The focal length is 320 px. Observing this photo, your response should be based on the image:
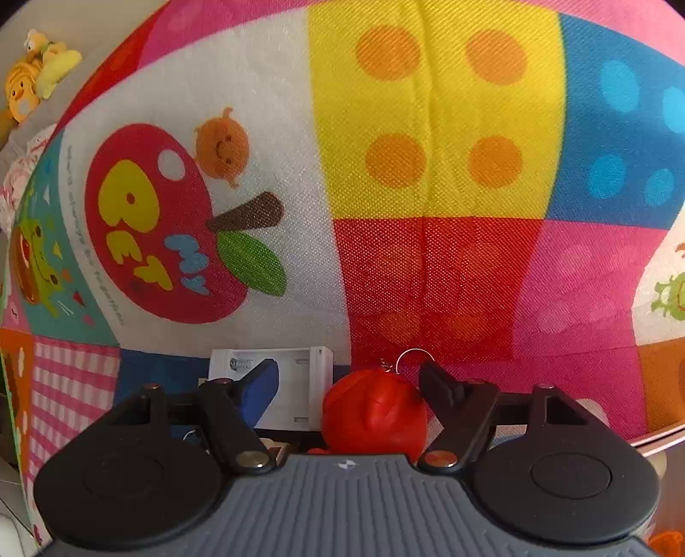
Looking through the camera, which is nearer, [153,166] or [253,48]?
[253,48]

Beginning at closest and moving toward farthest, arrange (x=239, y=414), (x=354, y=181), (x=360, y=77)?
(x=239, y=414) → (x=360, y=77) → (x=354, y=181)

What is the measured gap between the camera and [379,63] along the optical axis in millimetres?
91

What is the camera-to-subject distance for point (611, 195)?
102mm

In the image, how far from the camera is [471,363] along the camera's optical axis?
0.597ft

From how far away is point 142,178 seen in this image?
129 millimetres

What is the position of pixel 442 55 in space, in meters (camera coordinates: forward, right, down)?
(0.085, 0.034, -0.081)

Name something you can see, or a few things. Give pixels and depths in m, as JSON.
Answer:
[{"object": "white battery holder", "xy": [296, 385], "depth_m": 0.172}, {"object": "red toy", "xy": [374, 413], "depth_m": 0.111}]

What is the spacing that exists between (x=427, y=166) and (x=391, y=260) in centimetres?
4.7

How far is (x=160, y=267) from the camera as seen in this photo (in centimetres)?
16.1

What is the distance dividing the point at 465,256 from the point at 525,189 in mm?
42

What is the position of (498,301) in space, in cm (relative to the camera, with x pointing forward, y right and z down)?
(15.4, 7.9, 0.6)

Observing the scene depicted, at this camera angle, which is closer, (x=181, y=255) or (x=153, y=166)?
(x=153, y=166)

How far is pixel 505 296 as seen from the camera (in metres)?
0.151

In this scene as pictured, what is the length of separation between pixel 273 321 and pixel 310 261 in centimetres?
4.8

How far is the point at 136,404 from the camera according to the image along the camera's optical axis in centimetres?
7.1

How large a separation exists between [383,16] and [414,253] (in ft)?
0.327

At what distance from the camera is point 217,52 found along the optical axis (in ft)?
0.313
